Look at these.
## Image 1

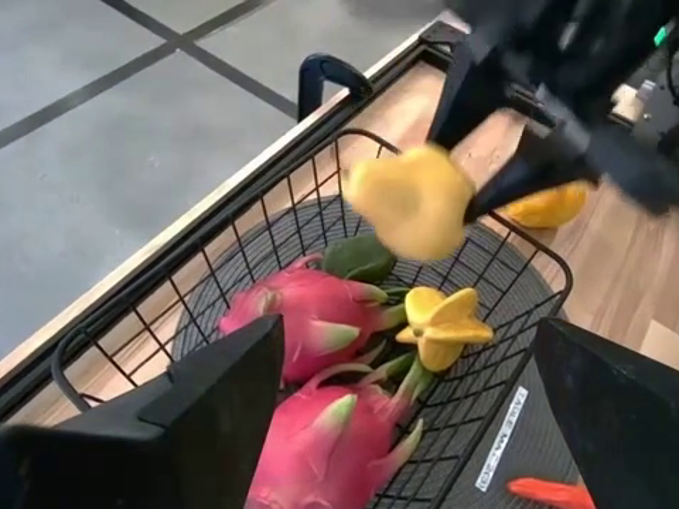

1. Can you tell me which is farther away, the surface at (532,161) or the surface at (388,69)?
the surface at (388,69)
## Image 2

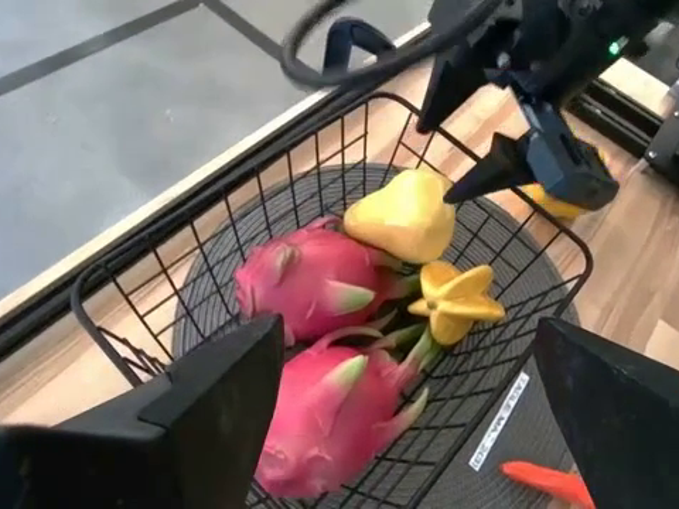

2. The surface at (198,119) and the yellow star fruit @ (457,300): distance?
164.1 cm
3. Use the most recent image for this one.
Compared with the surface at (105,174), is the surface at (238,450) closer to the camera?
yep
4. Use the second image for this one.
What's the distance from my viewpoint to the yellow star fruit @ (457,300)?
35.3 cm
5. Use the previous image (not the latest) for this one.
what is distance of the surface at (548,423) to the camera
38.8 cm
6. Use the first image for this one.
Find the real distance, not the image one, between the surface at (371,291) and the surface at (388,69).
38.2 cm
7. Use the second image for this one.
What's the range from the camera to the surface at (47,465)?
4.0 cm
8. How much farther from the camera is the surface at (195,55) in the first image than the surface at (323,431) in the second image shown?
187.4 cm
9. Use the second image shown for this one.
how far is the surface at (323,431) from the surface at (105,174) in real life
157.3 cm
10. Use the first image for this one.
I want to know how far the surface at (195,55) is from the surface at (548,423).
222.2 cm
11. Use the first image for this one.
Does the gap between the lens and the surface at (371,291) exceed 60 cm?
nope
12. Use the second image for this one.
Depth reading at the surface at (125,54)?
189.4 cm
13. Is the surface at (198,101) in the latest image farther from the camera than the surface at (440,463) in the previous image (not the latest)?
yep
